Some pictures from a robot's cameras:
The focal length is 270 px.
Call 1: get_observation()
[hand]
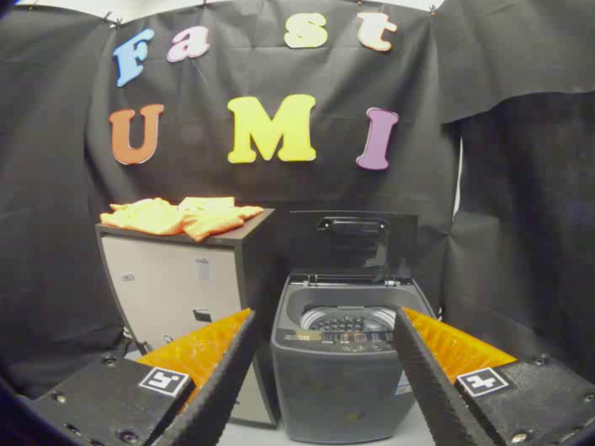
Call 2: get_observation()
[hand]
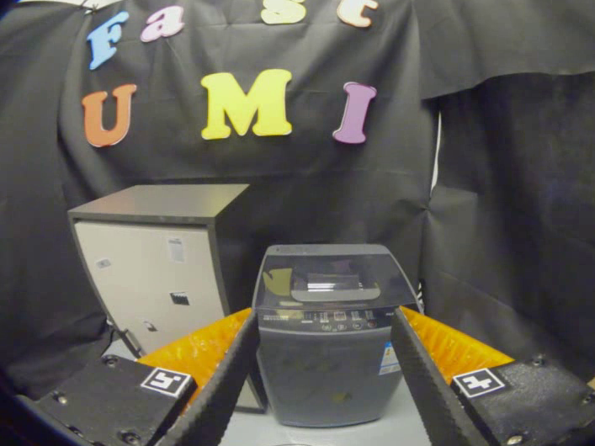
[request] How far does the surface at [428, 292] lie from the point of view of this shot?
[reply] 0.68 metres.
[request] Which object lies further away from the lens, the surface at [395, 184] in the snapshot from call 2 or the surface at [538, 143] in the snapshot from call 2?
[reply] The surface at [395, 184] in the snapshot from call 2.
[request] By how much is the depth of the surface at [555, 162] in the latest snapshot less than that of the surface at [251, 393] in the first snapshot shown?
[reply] 0.29 metres.
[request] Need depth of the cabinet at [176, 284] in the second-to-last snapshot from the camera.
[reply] 0.54 metres.
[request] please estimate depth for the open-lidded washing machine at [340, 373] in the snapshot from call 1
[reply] 0.54 metres.
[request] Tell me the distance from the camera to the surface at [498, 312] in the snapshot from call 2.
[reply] 0.51 metres.
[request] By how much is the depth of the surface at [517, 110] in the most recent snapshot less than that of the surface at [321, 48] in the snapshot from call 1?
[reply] 0.56 metres.
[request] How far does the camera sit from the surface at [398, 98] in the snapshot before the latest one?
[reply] 0.99 metres.
